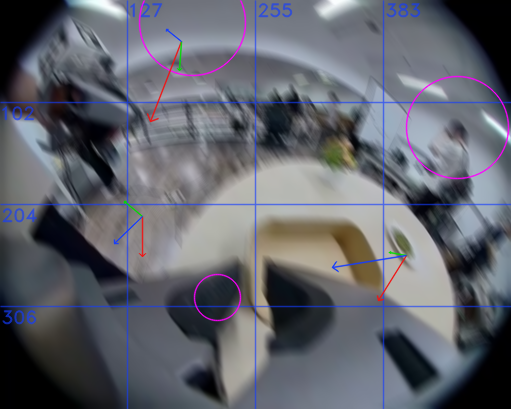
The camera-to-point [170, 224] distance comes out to 101.2 centimeters.
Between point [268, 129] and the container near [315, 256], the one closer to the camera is the container near [315, 256].
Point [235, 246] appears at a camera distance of 18.5 centimeters.
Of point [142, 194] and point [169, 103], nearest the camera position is point [142, 194].
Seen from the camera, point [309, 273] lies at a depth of 7.6 centimeters.
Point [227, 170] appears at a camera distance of 175.2 centimeters.
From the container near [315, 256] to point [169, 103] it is 428.2 centimeters.
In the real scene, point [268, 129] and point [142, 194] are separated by 258.0 centimeters, point to point.
